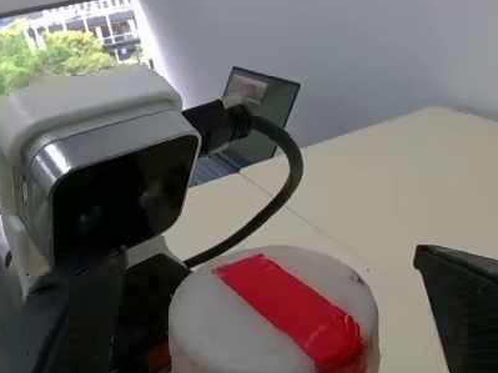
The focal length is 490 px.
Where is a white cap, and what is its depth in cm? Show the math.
Pixel: (273, 324)
Endpoints: (171, 356), (378, 356)
Apparent span = 378 - 171 = 207 px
Physical span: about 3.5 cm
Depth = focal length * physical span / apparent span = 490 * 3.5 / 207 = 8.3 cm
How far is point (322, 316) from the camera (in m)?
0.078
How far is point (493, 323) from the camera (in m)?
0.076
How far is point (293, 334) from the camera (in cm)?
7.7
